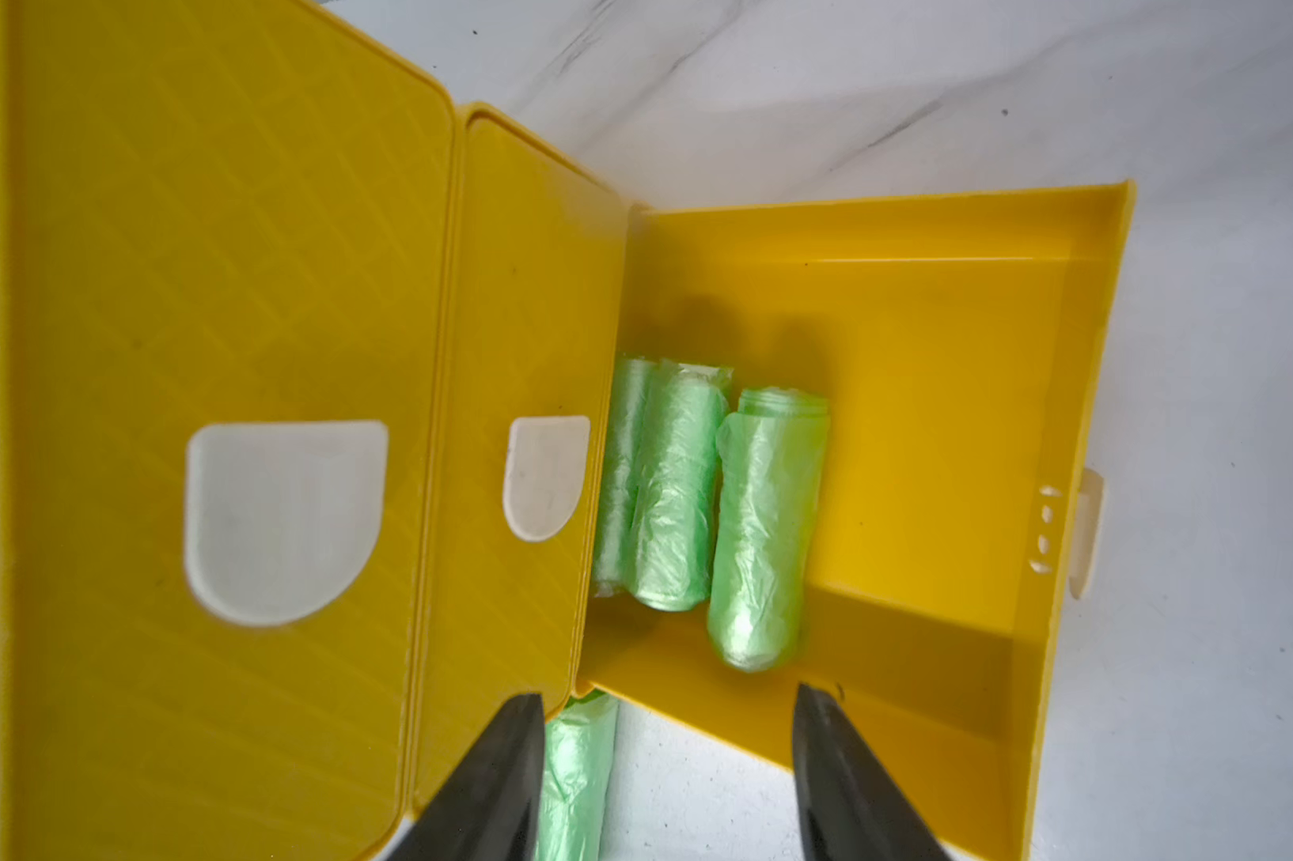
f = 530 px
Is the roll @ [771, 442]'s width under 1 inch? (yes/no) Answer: No
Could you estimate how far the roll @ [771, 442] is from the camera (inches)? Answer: Approx. 8 inches
